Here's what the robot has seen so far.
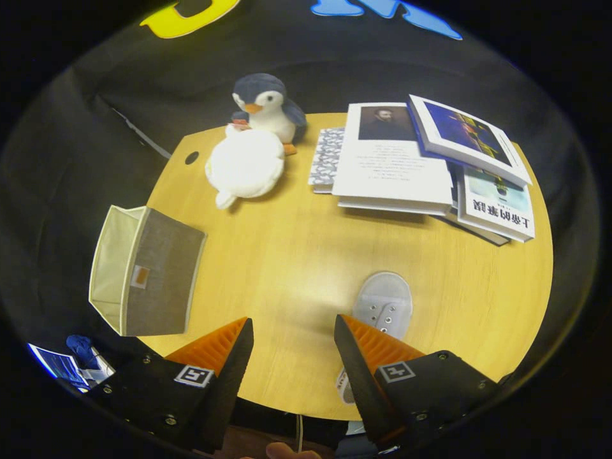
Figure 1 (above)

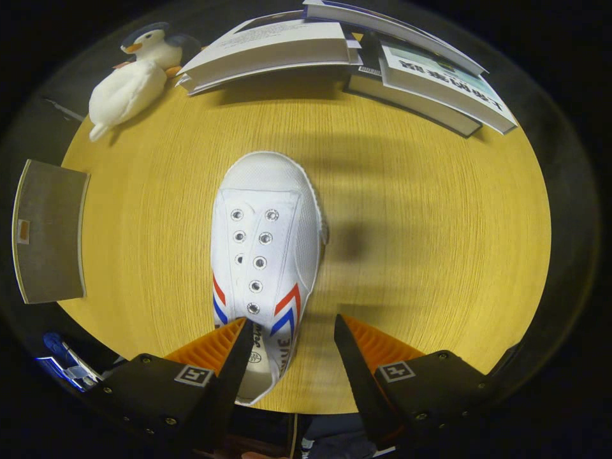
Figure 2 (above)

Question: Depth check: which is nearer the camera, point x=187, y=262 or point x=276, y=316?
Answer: Point x=276, y=316.

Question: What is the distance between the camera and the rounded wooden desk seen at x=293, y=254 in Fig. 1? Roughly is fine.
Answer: 341 mm.

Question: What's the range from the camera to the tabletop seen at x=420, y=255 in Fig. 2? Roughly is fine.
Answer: 166 mm.

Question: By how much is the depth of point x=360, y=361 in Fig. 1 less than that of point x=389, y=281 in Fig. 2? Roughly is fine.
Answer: 82 mm.

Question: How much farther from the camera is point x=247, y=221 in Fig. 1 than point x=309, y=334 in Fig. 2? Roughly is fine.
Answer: 220 mm.

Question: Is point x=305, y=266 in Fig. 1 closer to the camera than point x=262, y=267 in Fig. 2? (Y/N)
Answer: N.

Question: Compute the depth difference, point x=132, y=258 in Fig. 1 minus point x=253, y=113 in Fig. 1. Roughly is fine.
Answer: -75 mm.

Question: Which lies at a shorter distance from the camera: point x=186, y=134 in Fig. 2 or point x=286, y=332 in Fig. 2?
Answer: Point x=286, y=332 in Fig. 2.

